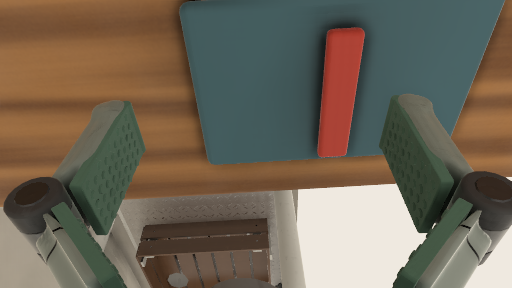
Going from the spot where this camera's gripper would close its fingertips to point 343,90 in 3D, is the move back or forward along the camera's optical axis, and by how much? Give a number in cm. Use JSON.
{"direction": "forward", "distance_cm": 6.8}

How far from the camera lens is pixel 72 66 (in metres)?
0.216

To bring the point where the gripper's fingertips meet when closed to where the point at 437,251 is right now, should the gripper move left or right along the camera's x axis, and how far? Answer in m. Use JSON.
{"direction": "right", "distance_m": 0.039}

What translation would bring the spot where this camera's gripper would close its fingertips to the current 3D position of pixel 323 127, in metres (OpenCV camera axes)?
(0.042, -0.002, 0.085)

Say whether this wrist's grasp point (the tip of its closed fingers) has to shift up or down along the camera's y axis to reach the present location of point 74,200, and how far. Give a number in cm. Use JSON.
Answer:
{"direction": "down", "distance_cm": 2.6}

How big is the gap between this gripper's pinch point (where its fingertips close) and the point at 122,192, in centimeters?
5.7

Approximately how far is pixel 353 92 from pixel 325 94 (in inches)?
0.65

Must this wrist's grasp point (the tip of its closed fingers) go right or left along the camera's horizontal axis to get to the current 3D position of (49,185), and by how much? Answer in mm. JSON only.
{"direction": "left", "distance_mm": 59}

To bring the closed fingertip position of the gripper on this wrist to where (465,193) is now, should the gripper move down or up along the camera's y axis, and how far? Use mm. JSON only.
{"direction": "down", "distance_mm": 21}

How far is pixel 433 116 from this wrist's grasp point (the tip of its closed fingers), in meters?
0.062

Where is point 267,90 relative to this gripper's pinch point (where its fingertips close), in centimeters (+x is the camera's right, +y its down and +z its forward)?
(0.6, -2.5, 8.1)

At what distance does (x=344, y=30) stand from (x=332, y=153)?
85mm

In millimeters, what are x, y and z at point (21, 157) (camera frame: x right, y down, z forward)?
(-179, 10, 262)

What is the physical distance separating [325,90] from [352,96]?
0.056ft

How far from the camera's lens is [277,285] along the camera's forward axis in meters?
1.460

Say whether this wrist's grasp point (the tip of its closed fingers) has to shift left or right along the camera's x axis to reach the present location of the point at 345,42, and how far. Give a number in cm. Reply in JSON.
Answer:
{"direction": "right", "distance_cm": 4.6}

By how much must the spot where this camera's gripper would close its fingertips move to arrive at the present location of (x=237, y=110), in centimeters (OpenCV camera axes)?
(-1.4, -1.3, 9.0)

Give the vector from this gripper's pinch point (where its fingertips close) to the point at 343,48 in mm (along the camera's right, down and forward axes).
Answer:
(46, -43, 51)

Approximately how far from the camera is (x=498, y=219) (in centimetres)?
8.5

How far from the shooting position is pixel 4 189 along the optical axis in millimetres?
284
